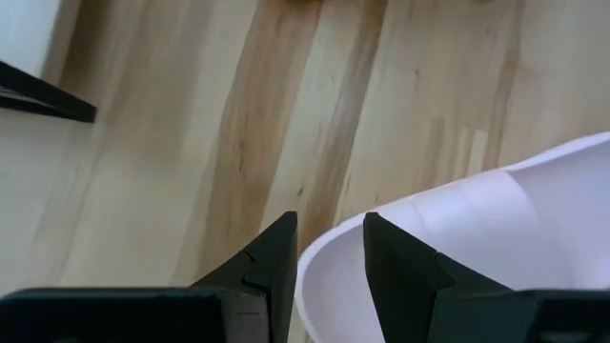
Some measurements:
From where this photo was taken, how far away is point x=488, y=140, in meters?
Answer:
0.217 m
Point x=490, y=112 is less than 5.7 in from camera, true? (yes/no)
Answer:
no
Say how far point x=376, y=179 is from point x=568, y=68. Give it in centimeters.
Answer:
16.6 cm
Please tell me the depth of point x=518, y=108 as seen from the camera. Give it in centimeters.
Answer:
22.0 cm
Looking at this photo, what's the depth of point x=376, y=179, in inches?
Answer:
8.3 in
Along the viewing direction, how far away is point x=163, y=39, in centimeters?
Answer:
21.0 cm
